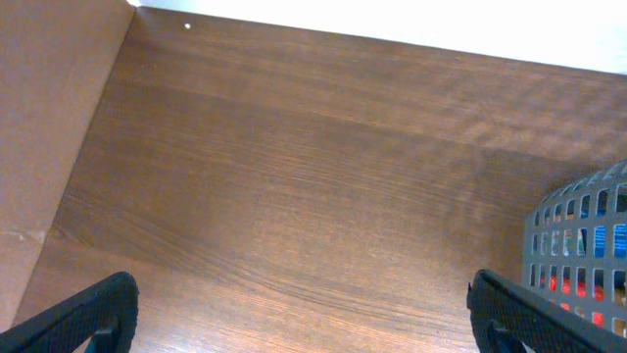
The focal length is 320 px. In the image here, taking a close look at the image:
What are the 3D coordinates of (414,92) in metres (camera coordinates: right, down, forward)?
(0.154, -0.130, 0.490)

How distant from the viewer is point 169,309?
0.454m

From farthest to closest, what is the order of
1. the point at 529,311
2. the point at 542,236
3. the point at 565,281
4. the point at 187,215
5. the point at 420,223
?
1. the point at 187,215
2. the point at 420,223
3. the point at 542,236
4. the point at 565,281
5. the point at 529,311

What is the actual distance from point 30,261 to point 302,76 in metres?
0.511

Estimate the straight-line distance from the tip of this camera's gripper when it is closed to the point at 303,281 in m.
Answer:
0.367

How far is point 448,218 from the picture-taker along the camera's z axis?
1.455 feet

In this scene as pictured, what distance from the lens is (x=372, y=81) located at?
50.1 centimetres

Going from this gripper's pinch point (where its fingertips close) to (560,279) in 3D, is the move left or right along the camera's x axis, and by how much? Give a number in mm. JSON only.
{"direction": "right", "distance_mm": 241}

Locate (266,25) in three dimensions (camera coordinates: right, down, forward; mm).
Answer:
(-82, -259, 544)

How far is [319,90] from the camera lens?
0.507 m

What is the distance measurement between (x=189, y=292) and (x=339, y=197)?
0.256 metres

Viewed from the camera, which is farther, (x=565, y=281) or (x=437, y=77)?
(x=437, y=77)

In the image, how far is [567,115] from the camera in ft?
1.504

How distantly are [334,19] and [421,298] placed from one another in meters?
0.434

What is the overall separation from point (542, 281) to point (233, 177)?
42.0cm

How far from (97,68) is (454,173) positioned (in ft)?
1.967

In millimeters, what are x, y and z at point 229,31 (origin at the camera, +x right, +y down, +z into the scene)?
(-148, -252, 549)

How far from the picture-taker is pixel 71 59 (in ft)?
1.590

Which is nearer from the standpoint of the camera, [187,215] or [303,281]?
[303,281]

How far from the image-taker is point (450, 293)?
0.422 m

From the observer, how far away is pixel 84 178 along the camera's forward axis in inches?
20.29

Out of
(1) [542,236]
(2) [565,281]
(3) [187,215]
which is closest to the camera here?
(2) [565,281]

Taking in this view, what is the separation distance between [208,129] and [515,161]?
46.6 centimetres

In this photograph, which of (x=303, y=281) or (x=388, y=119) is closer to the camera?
(x=303, y=281)

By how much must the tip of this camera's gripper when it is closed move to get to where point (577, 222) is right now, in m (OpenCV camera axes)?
(0.255, 0.010, 0.209)

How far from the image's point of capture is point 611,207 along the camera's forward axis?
0.253 metres

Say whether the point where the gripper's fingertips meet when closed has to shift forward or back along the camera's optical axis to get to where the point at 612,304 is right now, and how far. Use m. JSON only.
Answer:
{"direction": "forward", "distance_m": 0.135}
